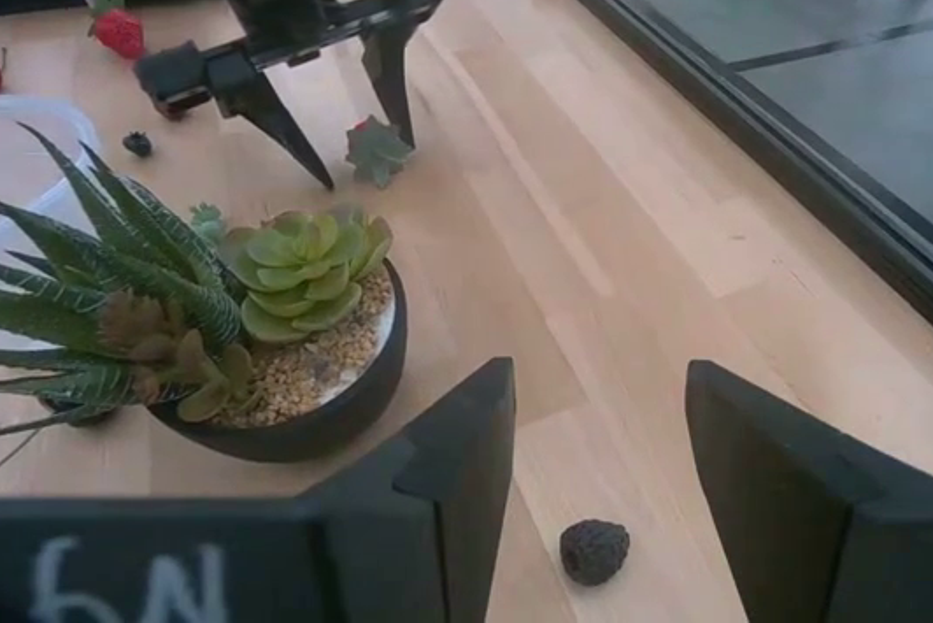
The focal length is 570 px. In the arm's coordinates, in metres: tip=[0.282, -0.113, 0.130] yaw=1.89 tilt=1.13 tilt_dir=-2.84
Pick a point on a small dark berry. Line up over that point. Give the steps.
Small dark berry: pixel (595, 551)
Spot straight below the gripper: (557, 617)
Gap right in the image ≈ 0.014 m
Gap up in the image ≈ 0.019 m
Image right, in the arm's axes = (cos(yaw), sin(yaw)) = (cos(1.89), sin(1.89)) = (-0.314, 0.949)
Image up, in the arm's axes = (-sin(yaw), cos(yaw)) = (-0.949, -0.314)
Move = gap right × image right + gap up × image up = 0.014 × (-0.314, 0.949) + 0.019 × (-0.949, -0.314) = (-0.022, 0.007) m
New position = tip + move = (0.282, -0.113) + (-0.022, 0.007) = (0.260, -0.106) m
Length of the move = √((-0.022)² + 0.007²) = 0.023 m
Lined up already (within 0.02 m)? 0.023 ≥ 0.02, so no
